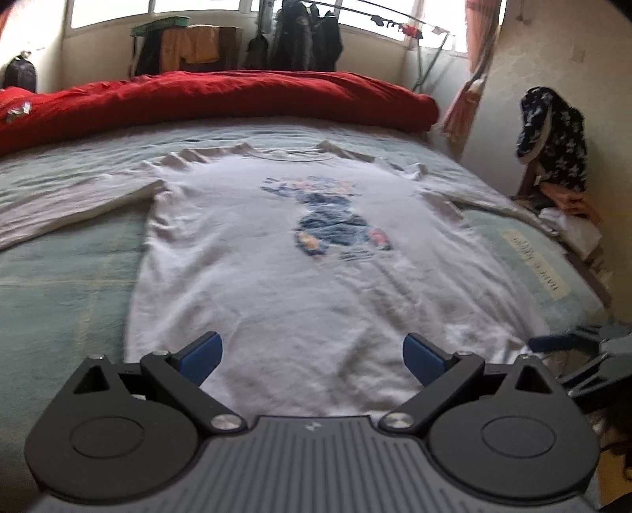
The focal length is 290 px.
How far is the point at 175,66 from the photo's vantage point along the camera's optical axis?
133.4 cm

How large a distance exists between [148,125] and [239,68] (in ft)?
4.687

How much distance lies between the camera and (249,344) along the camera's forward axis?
188mm

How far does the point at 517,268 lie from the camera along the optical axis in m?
0.340

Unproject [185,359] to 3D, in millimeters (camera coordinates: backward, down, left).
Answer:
(-98, 34, 47)

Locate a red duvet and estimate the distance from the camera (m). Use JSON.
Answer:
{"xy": [221, 95], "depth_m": 0.635}

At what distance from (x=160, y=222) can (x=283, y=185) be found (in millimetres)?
163

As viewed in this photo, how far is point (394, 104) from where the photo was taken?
83.0cm

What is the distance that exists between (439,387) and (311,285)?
171 mm

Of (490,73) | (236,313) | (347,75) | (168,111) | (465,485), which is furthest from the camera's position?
(490,73)

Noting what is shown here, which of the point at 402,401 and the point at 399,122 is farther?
the point at 399,122

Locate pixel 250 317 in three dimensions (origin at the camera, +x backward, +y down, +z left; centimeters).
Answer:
(-20.5, 3.6, 4.5)

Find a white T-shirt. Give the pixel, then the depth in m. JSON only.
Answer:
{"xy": [276, 252], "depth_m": 0.266}

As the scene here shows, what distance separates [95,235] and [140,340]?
159mm

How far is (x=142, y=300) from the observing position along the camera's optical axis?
0.632 ft

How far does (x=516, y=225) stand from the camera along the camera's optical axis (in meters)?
0.456

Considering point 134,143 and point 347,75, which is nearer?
point 134,143

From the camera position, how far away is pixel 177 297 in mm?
206

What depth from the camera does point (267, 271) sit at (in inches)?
9.62
